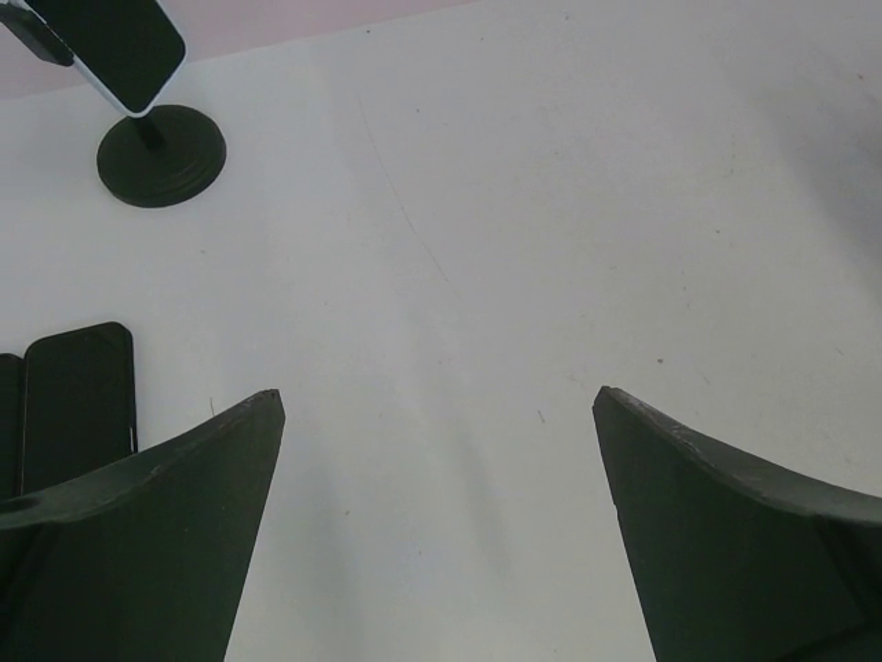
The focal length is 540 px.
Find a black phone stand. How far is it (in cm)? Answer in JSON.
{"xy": [160, 157], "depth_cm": 48.5}
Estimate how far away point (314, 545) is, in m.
0.355
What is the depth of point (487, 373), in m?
0.408
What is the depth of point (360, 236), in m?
0.462
